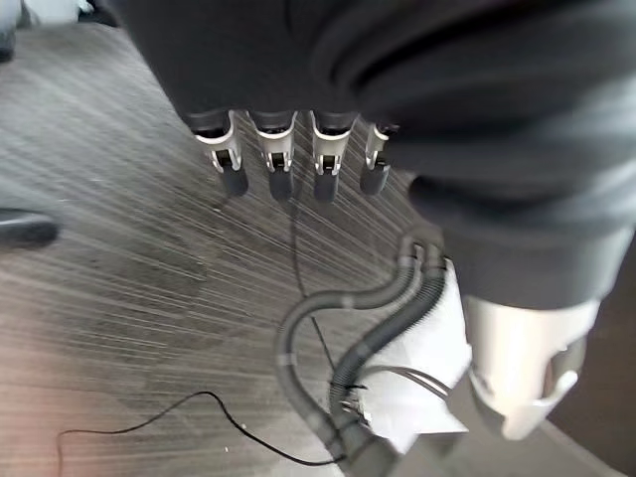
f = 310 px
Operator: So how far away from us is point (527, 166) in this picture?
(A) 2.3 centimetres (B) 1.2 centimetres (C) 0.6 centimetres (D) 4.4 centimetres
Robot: D
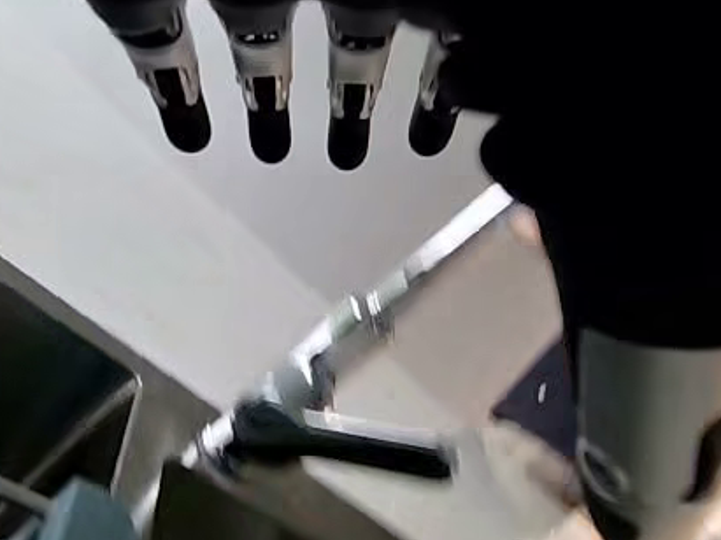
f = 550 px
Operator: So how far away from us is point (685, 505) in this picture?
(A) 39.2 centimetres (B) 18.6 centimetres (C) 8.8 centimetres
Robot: C
